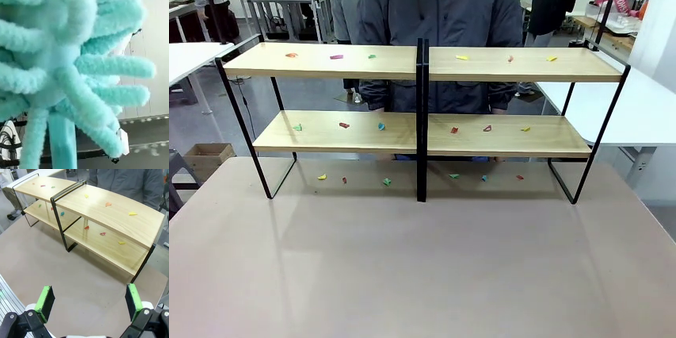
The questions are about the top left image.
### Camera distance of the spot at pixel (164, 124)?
4.09 meters.

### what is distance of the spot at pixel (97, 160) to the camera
3.67 meters.

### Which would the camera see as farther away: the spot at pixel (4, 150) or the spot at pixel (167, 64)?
The spot at pixel (167, 64).

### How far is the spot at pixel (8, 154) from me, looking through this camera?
1.31 meters.

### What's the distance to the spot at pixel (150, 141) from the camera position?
3.79 meters.

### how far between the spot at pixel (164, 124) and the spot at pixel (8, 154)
3.20 meters.

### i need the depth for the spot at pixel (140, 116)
4.29 meters.

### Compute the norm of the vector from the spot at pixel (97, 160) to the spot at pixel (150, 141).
0.80 meters.

